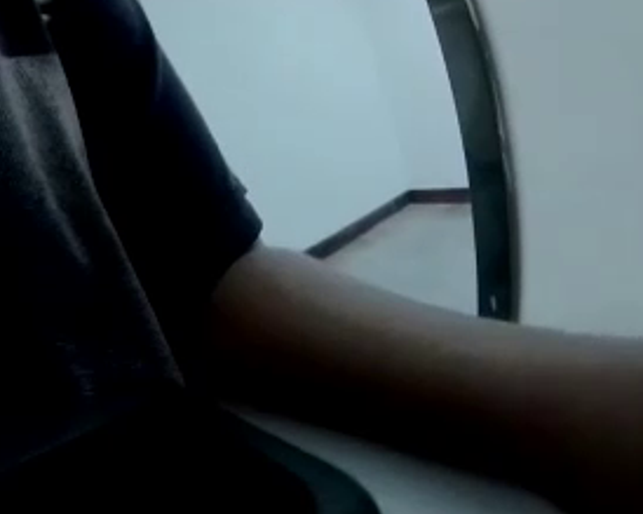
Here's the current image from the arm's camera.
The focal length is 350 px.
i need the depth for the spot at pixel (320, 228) 3.09 metres
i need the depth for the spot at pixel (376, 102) 3.42 metres
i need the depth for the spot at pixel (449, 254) 2.76 metres
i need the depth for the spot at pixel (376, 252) 3.02 metres
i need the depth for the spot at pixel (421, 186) 3.78 metres
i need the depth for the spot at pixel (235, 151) 2.41 metres
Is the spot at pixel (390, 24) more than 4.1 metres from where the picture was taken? Nope
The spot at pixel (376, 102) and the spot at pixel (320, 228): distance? 1.41 metres
